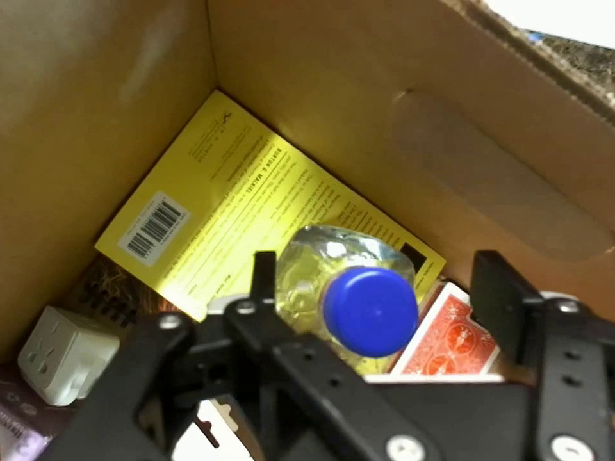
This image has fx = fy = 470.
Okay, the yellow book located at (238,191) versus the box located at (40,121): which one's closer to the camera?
the box
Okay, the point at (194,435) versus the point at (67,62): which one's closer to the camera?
the point at (67,62)
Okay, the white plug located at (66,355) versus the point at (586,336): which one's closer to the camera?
the point at (586,336)
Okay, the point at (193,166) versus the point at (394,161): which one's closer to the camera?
the point at (394,161)
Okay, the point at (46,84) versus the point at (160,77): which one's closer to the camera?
the point at (46,84)
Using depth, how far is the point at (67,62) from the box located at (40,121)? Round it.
1 inch
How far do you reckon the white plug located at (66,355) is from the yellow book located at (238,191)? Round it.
6 inches
